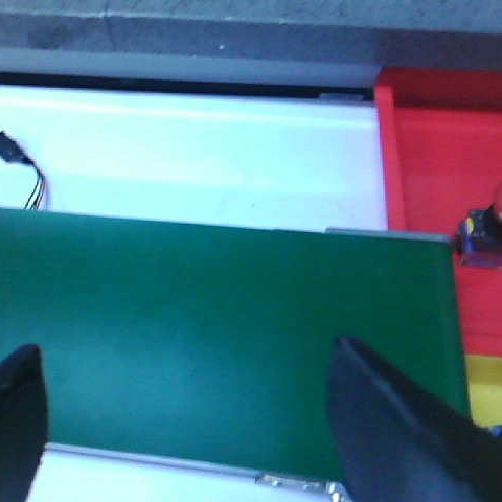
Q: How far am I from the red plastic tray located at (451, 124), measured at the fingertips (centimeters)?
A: Approx. 41 centimeters
